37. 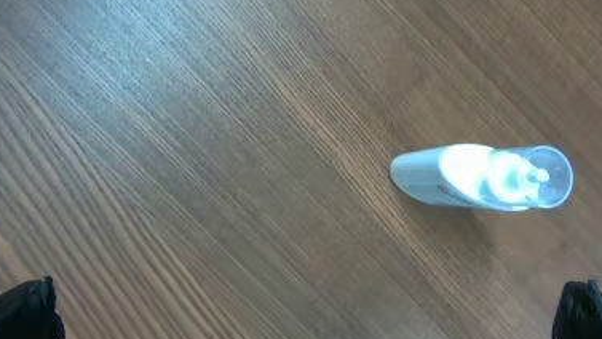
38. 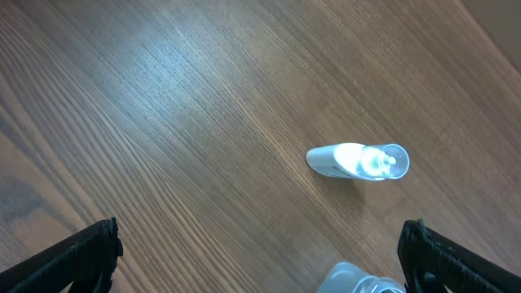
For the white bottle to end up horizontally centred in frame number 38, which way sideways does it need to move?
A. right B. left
B
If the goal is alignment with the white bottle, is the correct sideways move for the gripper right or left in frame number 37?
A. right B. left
A
